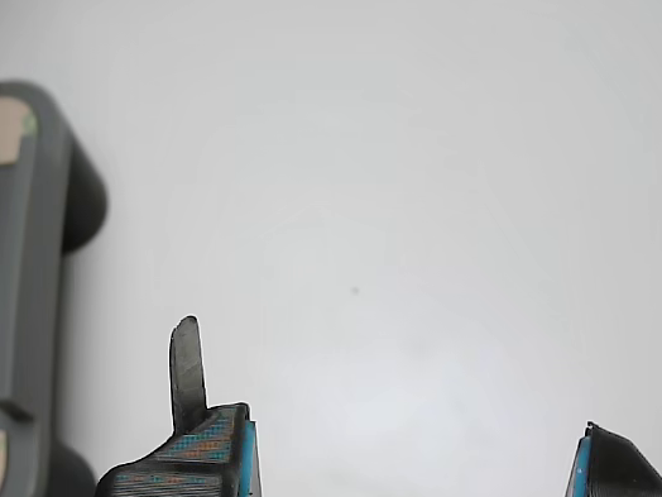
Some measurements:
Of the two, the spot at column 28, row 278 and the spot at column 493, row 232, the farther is the spot at column 493, row 232.
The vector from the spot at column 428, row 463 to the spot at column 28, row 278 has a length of 13.6 cm.
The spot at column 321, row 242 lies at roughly 30.7 cm from the camera.
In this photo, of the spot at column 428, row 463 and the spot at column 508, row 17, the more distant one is the spot at column 508, row 17.
